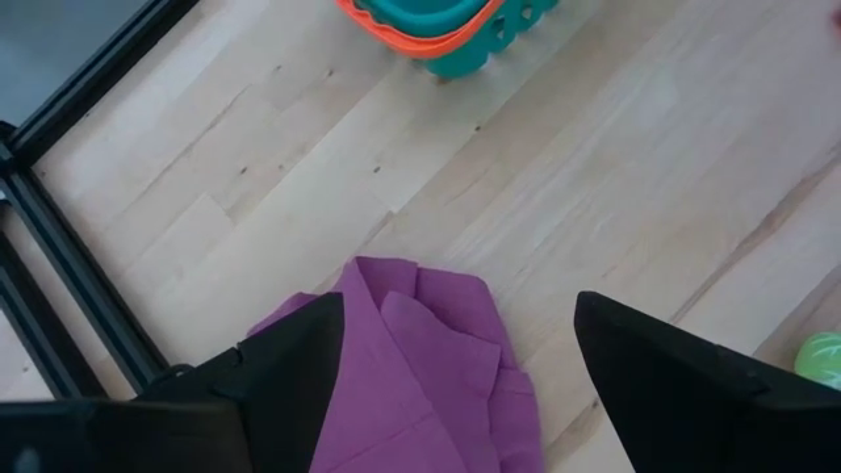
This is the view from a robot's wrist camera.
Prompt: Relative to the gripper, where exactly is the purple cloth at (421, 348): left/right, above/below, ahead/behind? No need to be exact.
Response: Left: 12 mm; down: 87 mm; forward: 112 mm

